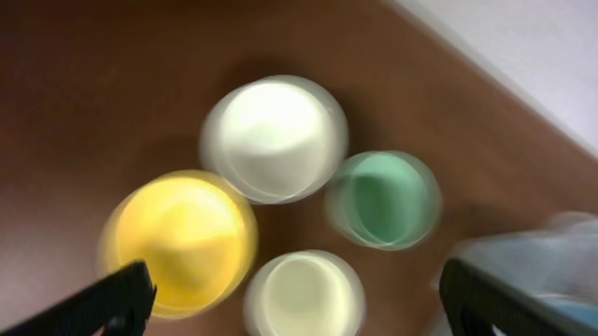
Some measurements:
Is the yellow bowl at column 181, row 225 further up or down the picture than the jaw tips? Up.
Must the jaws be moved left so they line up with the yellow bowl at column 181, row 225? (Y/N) Y.
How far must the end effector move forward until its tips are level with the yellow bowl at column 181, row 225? 17.9 cm.
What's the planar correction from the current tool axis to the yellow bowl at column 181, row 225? 12.0 cm to the left, 11.5 cm down.
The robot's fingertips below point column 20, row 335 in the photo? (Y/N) N.
